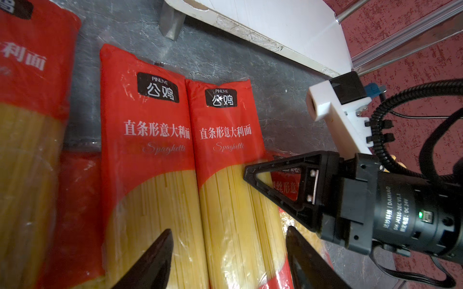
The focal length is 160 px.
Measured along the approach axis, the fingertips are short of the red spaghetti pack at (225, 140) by 10.4 centimetres.
